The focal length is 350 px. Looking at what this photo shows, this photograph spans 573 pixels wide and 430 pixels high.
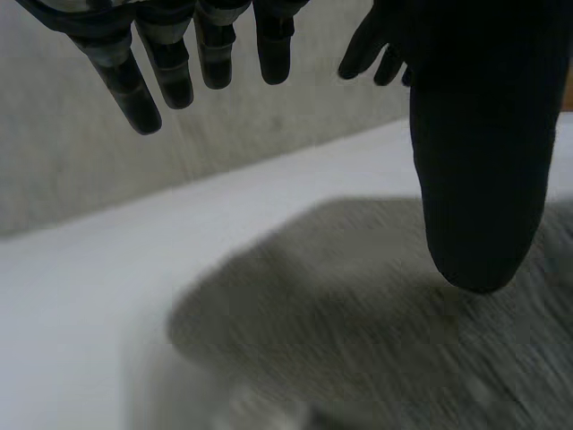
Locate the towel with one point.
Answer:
[376,340]

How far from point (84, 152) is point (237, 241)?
388 mm

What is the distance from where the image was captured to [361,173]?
565 millimetres

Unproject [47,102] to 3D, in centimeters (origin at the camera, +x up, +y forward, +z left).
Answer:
(18.7, 56.4, 38.9)

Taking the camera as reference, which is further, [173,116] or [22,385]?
[173,116]

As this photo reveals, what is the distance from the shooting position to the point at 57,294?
0.357 metres

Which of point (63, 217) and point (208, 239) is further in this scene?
point (63, 217)

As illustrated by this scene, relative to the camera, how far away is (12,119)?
21.60 inches

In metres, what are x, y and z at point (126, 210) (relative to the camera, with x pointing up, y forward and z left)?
(0.012, 0.604, 0.277)

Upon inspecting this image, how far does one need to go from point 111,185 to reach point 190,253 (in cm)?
34.1

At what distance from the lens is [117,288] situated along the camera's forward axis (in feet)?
1.131

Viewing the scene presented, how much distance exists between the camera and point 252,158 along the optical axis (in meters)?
0.752

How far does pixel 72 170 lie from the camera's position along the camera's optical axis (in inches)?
23.75

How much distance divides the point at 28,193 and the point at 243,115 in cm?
40.7

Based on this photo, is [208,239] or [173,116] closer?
[208,239]

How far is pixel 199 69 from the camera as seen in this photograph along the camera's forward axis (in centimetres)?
65.5

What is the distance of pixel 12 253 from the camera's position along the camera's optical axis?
0.508 m

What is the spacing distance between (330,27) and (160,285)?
68.2cm
